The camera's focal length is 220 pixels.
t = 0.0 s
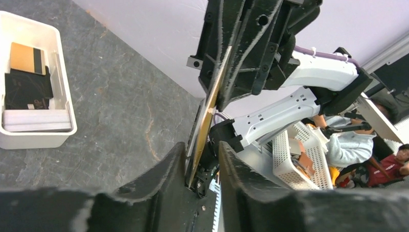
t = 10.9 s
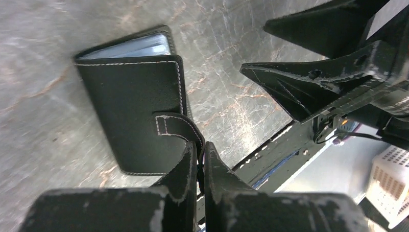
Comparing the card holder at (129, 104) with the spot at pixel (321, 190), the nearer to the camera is the card holder at (129, 104).
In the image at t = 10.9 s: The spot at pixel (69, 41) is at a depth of 15.3 centimeters.
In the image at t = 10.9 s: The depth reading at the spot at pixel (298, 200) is 3.4 centimeters.
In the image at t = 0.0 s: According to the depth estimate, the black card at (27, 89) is 40.0 centimeters from the camera.
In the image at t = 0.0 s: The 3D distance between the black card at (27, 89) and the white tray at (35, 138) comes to 13.0 centimeters.
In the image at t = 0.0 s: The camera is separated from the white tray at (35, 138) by 32.8 centimeters.
